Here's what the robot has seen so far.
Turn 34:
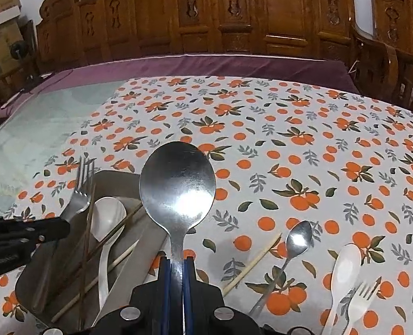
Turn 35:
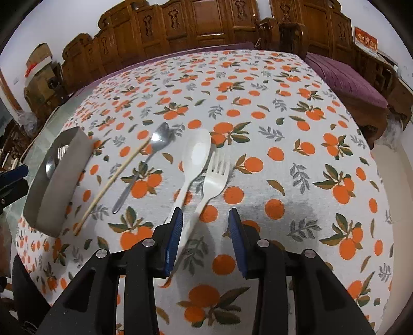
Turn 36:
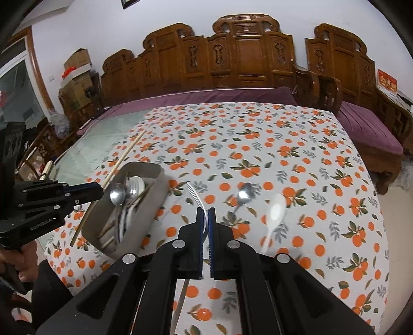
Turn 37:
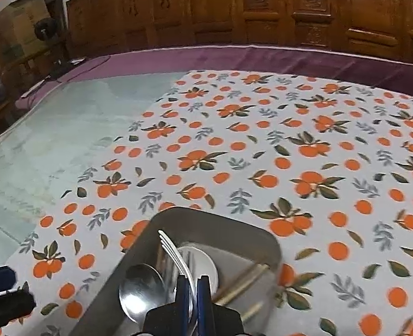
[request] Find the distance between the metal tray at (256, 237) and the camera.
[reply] approximately 9.0in
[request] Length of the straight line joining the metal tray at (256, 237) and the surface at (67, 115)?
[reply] approximately 24.3in
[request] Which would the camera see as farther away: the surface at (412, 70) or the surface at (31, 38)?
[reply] the surface at (31, 38)
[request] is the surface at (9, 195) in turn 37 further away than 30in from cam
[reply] no
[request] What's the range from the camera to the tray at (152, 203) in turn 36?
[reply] approximately 11.2in
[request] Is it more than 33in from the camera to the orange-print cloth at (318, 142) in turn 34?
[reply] no
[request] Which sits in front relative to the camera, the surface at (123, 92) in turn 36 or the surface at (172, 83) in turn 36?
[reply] the surface at (172, 83) in turn 36
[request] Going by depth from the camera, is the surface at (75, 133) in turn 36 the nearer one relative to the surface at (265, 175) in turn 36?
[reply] no
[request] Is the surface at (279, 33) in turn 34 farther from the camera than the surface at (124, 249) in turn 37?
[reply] yes
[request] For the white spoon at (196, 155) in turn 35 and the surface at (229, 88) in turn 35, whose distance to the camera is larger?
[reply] the surface at (229, 88) in turn 35
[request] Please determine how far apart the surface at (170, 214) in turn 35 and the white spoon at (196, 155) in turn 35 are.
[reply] approximately 2.9in
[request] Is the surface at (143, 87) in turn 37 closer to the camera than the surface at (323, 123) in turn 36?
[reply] no
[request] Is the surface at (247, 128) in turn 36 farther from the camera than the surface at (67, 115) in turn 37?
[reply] no
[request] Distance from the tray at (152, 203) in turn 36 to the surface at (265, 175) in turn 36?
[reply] approximately 9.3in
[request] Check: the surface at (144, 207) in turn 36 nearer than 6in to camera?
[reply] no
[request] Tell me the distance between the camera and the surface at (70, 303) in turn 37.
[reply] approximately 9.9in
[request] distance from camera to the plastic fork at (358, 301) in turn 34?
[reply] approximately 8.0in
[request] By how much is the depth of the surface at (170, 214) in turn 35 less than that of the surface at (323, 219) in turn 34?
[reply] 5.3in
